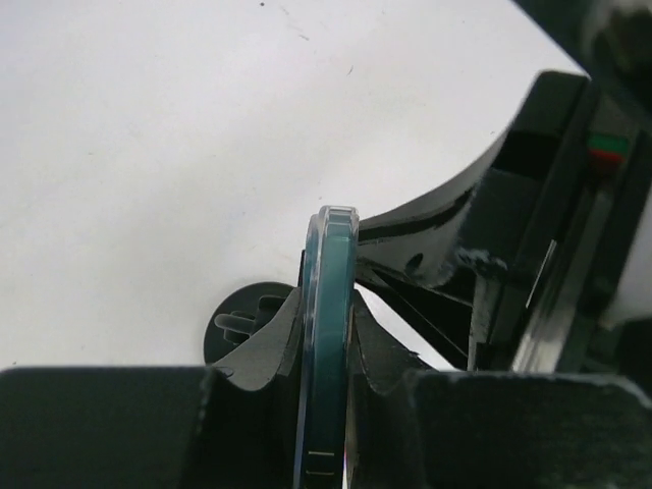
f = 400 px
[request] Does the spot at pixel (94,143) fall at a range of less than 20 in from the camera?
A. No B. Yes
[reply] B. Yes
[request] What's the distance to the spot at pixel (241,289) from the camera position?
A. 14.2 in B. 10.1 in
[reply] A. 14.2 in
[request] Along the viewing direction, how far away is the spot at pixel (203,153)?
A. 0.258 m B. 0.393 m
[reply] B. 0.393 m
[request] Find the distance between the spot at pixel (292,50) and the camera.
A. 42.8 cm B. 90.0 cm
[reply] A. 42.8 cm
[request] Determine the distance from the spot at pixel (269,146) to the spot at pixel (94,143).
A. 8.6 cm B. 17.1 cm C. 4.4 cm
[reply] B. 17.1 cm
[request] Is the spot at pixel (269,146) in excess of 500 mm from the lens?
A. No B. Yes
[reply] A. No
